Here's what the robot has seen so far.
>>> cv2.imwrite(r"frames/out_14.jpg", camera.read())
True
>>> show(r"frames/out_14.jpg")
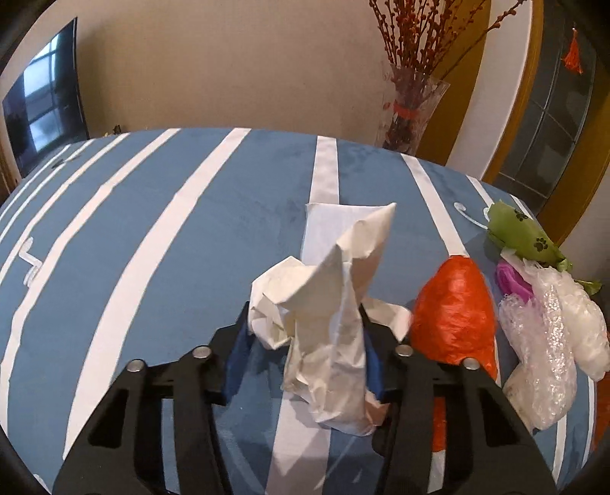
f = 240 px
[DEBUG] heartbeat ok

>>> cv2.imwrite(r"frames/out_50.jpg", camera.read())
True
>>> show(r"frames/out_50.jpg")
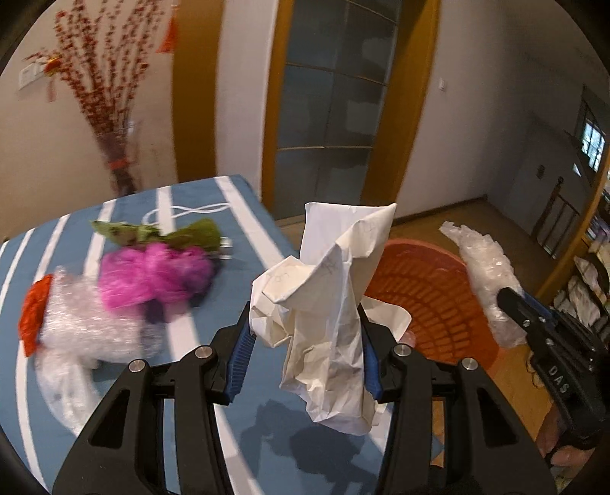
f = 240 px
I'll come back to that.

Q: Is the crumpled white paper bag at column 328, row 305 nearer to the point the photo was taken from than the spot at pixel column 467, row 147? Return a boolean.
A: True
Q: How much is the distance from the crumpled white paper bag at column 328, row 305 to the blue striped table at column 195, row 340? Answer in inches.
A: 6.8
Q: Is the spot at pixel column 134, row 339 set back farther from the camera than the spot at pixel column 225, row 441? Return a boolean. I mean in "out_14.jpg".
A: True
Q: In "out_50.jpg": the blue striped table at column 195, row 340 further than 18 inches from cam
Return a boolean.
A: False
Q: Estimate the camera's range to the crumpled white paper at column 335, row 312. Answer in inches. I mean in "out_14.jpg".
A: 3.3
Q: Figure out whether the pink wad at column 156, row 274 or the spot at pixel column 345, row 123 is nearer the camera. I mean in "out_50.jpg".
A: pink wad at column 156, row 274
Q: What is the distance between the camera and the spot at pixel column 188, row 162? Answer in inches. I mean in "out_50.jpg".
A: 30.2
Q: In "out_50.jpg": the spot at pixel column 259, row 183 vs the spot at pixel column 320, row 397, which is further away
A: spot at pixel column 259, row 183
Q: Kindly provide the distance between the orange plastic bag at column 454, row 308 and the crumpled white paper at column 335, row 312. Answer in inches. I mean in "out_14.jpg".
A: 2.3
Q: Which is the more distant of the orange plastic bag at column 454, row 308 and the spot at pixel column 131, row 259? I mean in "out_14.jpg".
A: spot at pixel column 131, row 259
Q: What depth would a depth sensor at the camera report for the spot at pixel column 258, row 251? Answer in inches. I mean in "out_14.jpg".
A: 6.6
